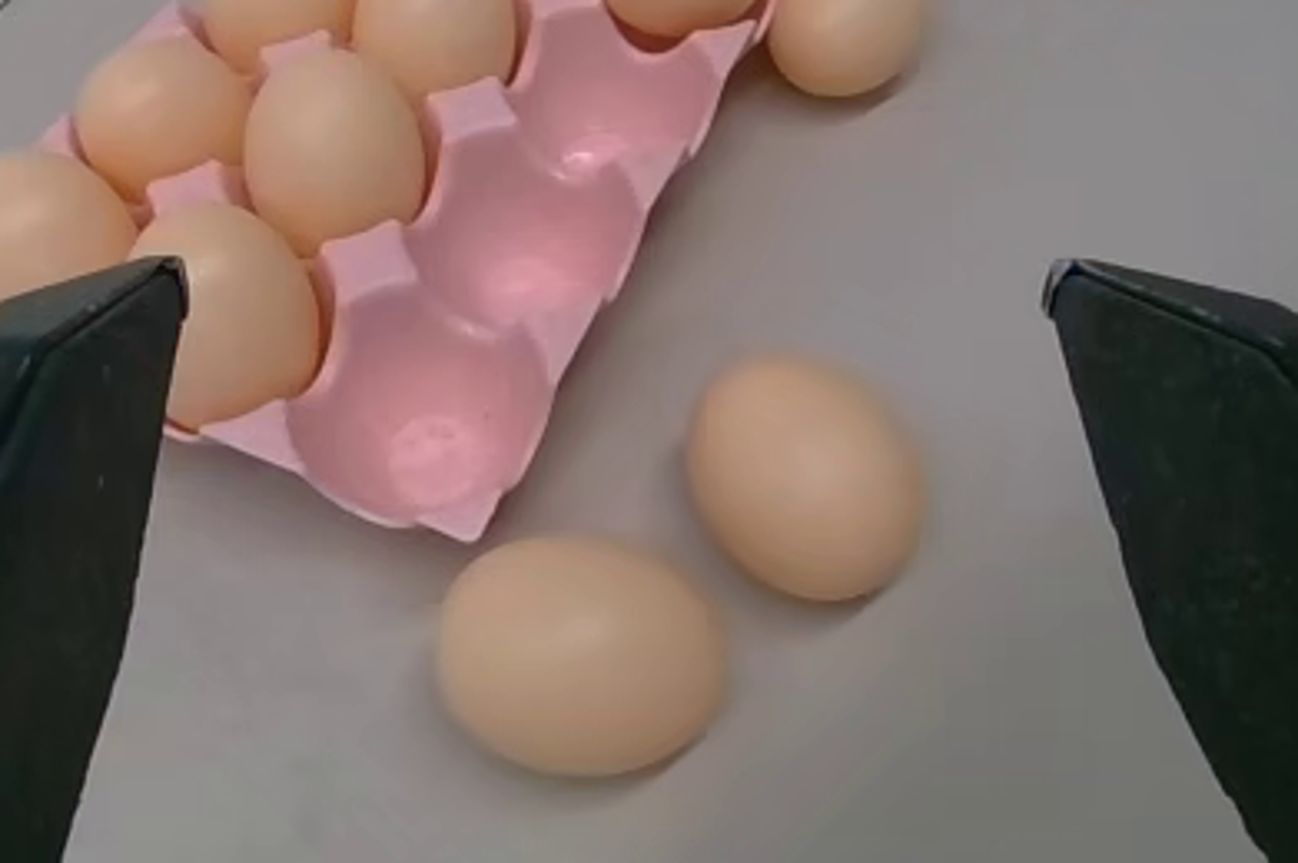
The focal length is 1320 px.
### Is the egg at pixel (579, 648)'s width under 0.1m?
[A] No
[B] Yes
B

### how far away is the egg at pixel (579, 648) from the camera in this shot
[A] 0.097m
[B] 0.428m
[C] 0.203m
[D] 0.901m
C

